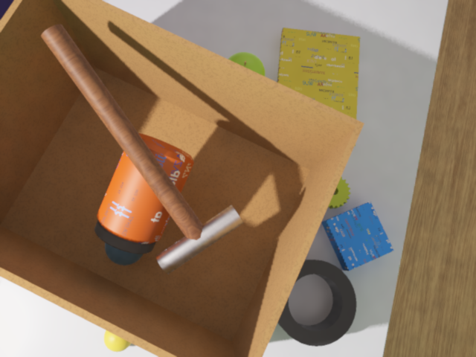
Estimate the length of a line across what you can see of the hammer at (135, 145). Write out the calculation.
Real span ≈ 29.3 cm
Edge pixels: (55, 24), (204, 248)
Span in pixels = √((204 - 55)² + (248 - 24)²) = 269 px
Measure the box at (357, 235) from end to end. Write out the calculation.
Real span ≈ 8.0 cm
Edge pixels: (346, 211), (369, 261)
Span in pixels = √((369 - 346)² + (261 - 211)²) = 55 px
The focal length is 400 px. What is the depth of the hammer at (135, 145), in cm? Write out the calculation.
Depth = focal length × real span / span in pixels = 400 × 29.3 / 269 = 43.6 cm
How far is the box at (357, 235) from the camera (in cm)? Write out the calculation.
Depth = focal length × real span / span in pixels = 400 × 8.0 / 55 = 58.2 cm
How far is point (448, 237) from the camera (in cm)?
130.4
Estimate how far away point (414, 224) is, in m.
1.307
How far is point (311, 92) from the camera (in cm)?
65.7
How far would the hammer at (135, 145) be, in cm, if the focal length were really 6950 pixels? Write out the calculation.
Depth = focal length × real span / span in pixels = 6950 × 29.3 / 269 = 757.0 cm
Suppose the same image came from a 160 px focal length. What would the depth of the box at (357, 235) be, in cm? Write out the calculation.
Depth = focal length × real span / span in pixels = 160 × 8.0 / 55 = 23.3 cm
